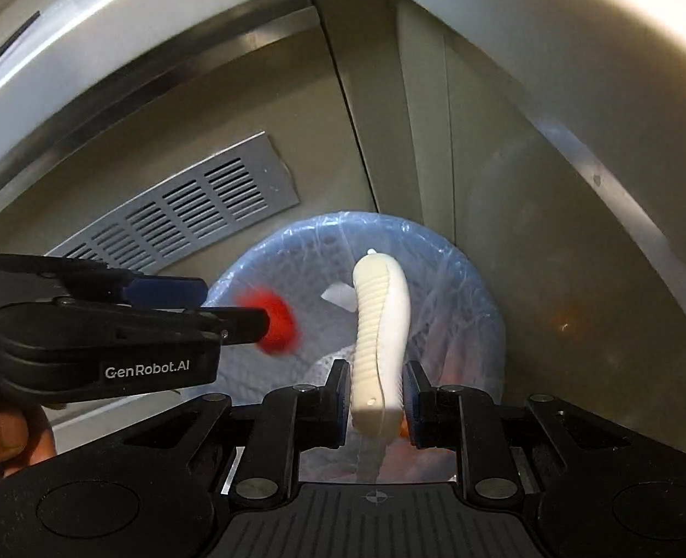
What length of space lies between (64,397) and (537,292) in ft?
0.686

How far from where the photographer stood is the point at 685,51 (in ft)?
0.123

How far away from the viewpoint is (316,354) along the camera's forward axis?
0.444 metres

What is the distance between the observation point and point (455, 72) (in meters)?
0.176

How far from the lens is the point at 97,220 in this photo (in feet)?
0.893

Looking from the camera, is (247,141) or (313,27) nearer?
(313,27)

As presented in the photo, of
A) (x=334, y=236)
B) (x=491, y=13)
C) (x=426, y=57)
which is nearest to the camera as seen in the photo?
(x=491, y=13)

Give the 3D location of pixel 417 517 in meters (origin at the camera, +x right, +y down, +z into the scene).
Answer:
(0.010, 0.035, 0.051)

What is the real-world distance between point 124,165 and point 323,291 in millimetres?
227

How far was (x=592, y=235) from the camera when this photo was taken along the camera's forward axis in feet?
0.396

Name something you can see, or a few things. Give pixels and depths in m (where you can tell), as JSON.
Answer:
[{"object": "blue plastic liner", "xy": [463, 277], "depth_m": 0.289}, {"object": "blurred red cap", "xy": [275, 321]}, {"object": "metal vent grille", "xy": [179, 211], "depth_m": 0.297}]

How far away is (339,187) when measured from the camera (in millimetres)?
333

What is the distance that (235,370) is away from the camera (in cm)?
34.9

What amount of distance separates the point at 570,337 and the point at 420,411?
11.3 cm

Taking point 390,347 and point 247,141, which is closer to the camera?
point 390,347

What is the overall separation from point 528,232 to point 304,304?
0.270 m

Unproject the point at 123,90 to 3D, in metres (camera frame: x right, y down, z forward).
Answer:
(-0.136, -0.112, 0.202)

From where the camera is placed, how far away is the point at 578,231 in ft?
0.428
